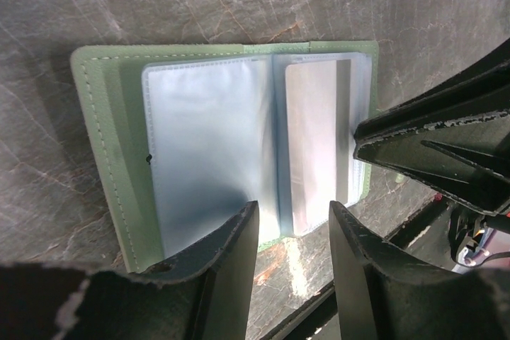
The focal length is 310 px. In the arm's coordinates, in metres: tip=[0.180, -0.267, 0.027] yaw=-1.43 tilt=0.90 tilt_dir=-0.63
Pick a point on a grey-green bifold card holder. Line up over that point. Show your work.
Grey-green bifold card holder: pixel (112, 69)
Going straight down, the gripper lands at: (278, 202)
Offset right in the picture ≈ -0.066 m
Offset up in the picture ≈ 0.064 m
Picture right, in the arm's axes = (cos(yaw), sin(yaw)) = (cos(-1.43), sin(-1.43)) = (0.140, -0.990)
Picture up, in the arm's axes = (-sin(yaw), cos(yaw)) = (0.990, 0.140)
Move = offset right · picture right + offset up · picture up = -0.066 · (0.140, -0.990) + 0.064 · (0.990, 0.140) = (0.054, 0.074) m
Goal = tip + move = (0.180, -0.267) + (0.054, 0.074) = (0.234, -0.193) m
Distance to move = √(0.054² + 0.074²) = 0.092 m
Lined up to begin with (within 0.02 m)? 0.092 ≥ 0.02, so no
